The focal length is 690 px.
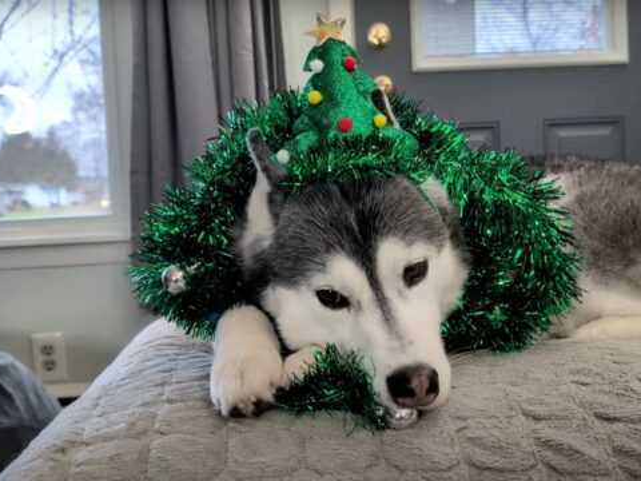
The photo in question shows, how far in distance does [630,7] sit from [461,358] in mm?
2022

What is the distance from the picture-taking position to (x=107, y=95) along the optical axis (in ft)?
8.72

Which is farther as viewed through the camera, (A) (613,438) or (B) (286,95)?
(B) (286,95)

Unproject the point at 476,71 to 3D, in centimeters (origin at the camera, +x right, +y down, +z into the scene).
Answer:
(57, -62, 251)

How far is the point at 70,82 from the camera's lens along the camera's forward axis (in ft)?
8.86

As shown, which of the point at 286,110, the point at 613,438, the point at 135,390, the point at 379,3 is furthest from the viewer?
the point at 379,3

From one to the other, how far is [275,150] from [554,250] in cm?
42

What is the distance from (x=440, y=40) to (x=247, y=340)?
1869mm

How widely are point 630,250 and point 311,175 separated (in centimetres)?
70

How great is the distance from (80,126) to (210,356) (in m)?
1.96

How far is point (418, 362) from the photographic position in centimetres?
81

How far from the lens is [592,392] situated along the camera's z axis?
0.77 metres

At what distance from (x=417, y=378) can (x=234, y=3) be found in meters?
1.88

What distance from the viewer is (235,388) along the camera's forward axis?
787mm

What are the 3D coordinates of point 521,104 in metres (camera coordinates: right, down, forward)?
(0.74, -0.50, 2.52)

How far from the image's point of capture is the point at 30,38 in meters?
2.69

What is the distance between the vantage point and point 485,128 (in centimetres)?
253

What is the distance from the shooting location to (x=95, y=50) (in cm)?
268

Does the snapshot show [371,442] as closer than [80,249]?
Yes

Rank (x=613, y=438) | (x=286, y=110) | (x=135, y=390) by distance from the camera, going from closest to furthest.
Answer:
(x=613, y=438), (x=135, y=390), (x=286, y=110)

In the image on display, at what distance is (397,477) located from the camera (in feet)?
2.19

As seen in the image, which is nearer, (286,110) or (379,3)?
(286,110)

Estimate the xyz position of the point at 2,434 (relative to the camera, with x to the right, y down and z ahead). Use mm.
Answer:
(-640, 391, 1413)
